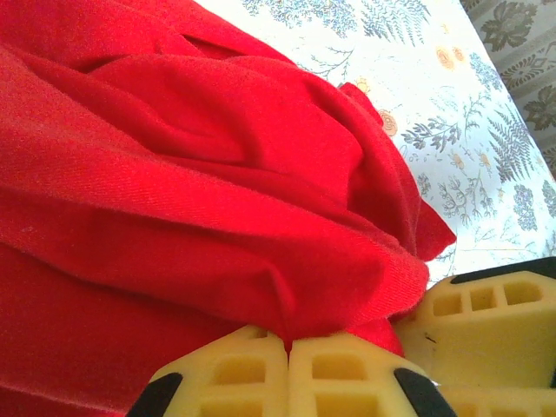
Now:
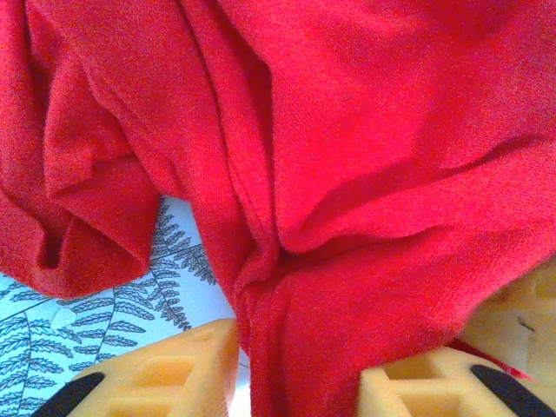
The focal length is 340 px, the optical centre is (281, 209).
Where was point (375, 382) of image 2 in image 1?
on the gripper
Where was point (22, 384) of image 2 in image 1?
out of view
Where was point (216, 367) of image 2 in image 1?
on the gripper
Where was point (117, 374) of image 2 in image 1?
on the gripper
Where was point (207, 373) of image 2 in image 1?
on the gripper
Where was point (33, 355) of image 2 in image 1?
out of view
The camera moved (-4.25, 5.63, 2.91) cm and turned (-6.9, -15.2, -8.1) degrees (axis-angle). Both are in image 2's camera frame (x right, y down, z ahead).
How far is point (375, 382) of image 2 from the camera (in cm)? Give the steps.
Match in image 1: it moves with the camera, so can't triangulate
Estimated depth ≈ 6.0 cm
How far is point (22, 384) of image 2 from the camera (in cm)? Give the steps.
Match in image 1: out of view, so can't triangulate
Estimated depth ≈ 10.2 cm
